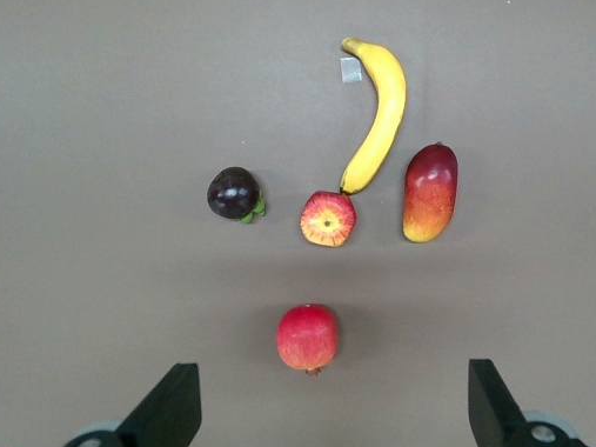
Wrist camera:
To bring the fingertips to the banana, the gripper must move 2.6cm right, 12.4cm up and 39.5cm forward.
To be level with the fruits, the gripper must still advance 36.3cm.
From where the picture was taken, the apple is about 53.0cm away.
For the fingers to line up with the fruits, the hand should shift 5.9cm left.
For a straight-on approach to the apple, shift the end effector 3.4cm left and 0.7cm up.
